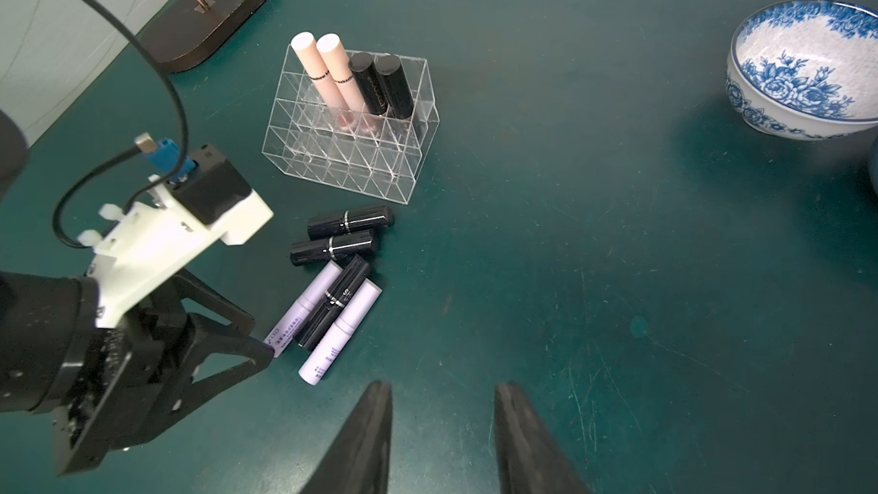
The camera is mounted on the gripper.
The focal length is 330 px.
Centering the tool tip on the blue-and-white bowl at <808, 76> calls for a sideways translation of 12.4 inches to the right.
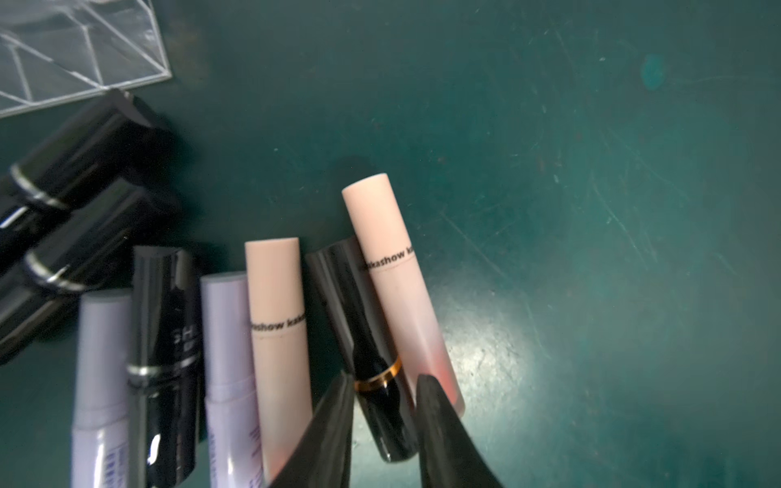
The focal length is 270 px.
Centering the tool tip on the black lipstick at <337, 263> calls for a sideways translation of 0.7 inches to the left.
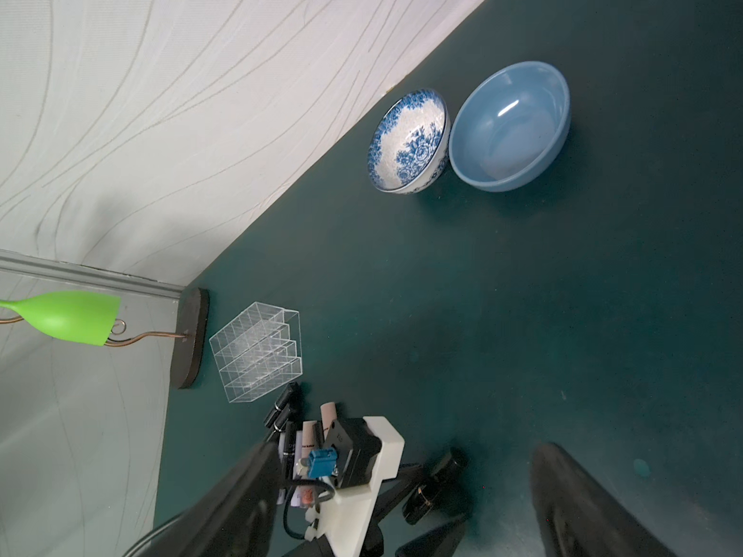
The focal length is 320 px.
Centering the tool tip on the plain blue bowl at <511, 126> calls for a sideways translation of 4.6 inches to the right.
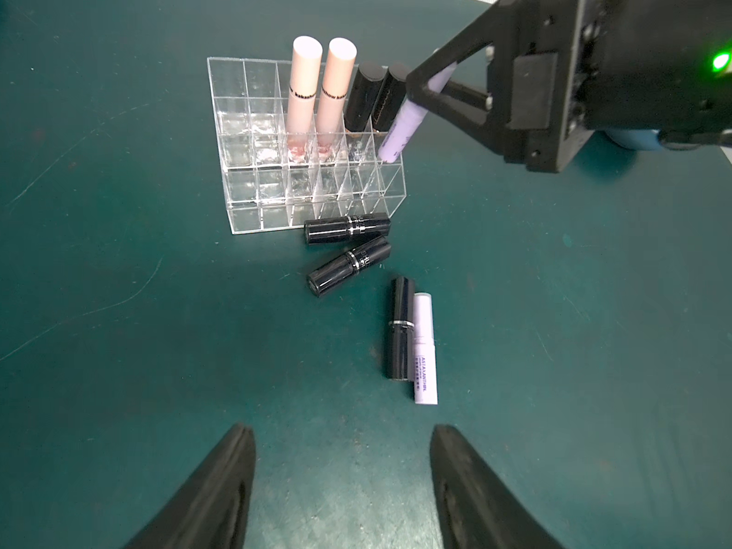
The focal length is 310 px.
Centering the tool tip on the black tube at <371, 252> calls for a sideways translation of 0.9 inches to the right.
